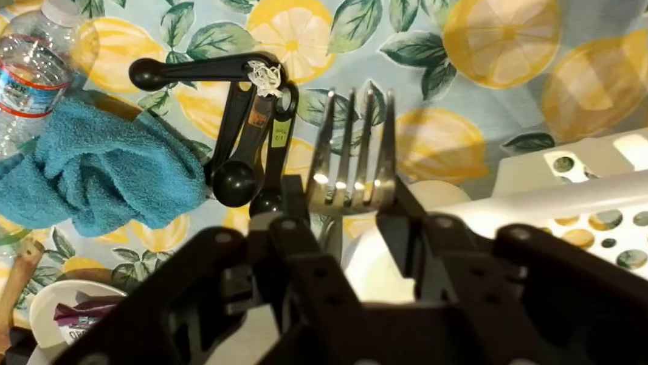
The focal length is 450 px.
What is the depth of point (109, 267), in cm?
52.5
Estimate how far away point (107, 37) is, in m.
0.40
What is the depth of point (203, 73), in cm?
37.8
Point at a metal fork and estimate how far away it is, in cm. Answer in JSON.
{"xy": [331, 207], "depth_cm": 15.8}
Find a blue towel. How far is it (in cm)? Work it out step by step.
Position in the image: (107, 172)
Endpoints: (13, 157), (205, 187)
Apparent span = √((205 − 13)² + (187 − 157)²) = 194 px
Physical span ≈ 18.1 cm
Depth = focal length × physical span / apparent span = 450 × 18.1 / 194 = 42.0 cm
